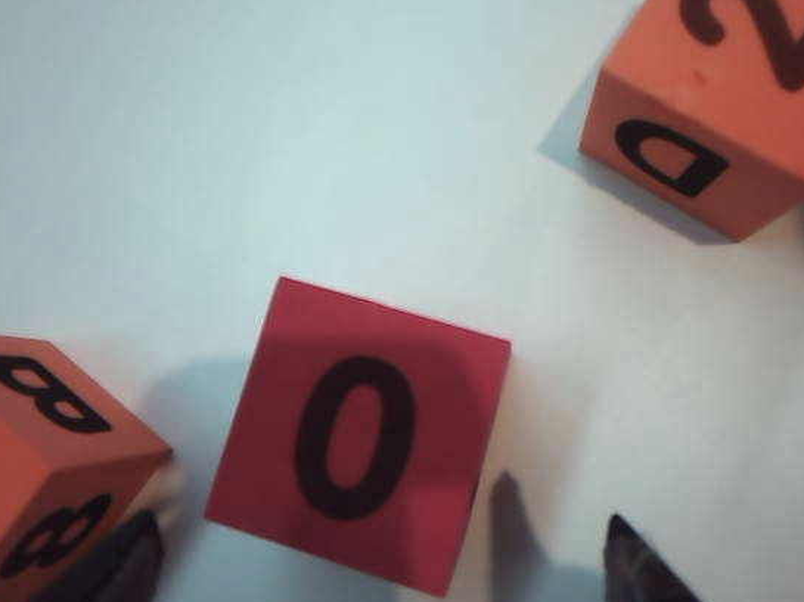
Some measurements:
Question: Determine the left-right offset of the orange cube at (741, 83) from the fingertips. In millimetres, please. Digits only. Use signs: + is right.
Answer: 69

Question: Along the direction of approach, how far does the orange cube at (741, 83) lie ahead of the tips (millimetres)? Digits only.
Answer: 74

Question: In the wrist-mounted camera's frame, is an up or a down shift needed to point at the orange cube at (741, 83)?
Answer: up

